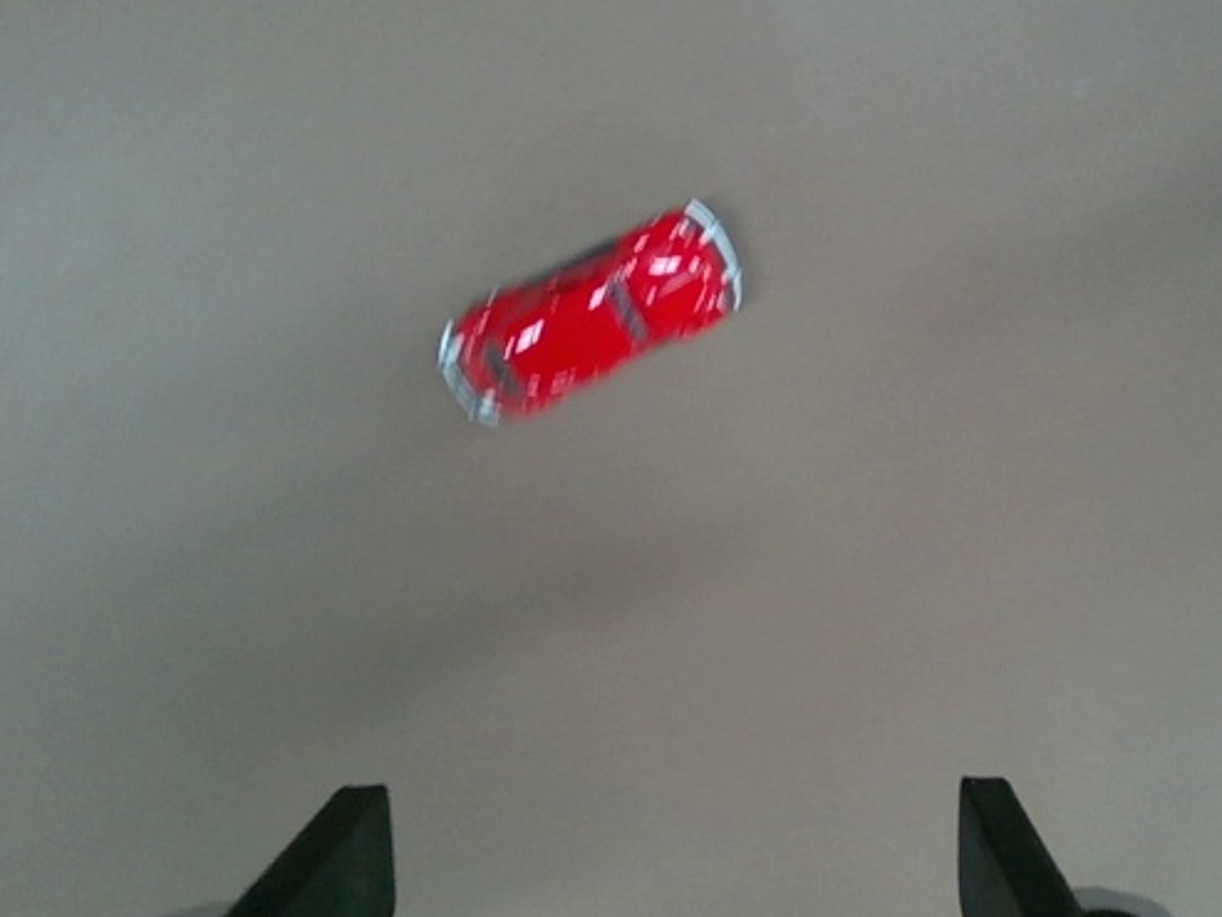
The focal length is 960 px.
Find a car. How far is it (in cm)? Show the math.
Location: (544, 338)
Opposite edges: (447, 385), (731, 245)
Apparent size = √((731 - 447)² + (385 - 245)²) = 317 px
Actual size ≈ 12.3 cm
Depth = focal length × actual size / apparent size = 960 × 12.3 / 317 = 37.2 cm
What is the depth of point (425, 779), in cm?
43.9
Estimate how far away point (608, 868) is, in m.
0.468
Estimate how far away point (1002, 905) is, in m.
0.121
